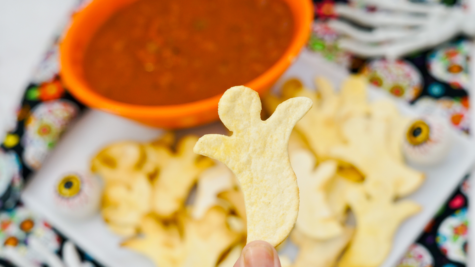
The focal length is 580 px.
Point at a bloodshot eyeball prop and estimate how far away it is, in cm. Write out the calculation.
Pixel: (427, 141)
Opposite edges: (409, 161), (444, 121)
Span in the image = √((444 − 409)² + (161 − 121)²) = 53 px
True span ≈ 3.2 cm
Distance from the camera = focal length × true span ÷ span in the image = 580 × 3.2 ÷ 53 = 35.0 cm
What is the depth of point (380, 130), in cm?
36.1
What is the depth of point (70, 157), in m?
0.402
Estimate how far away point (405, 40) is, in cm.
42.1
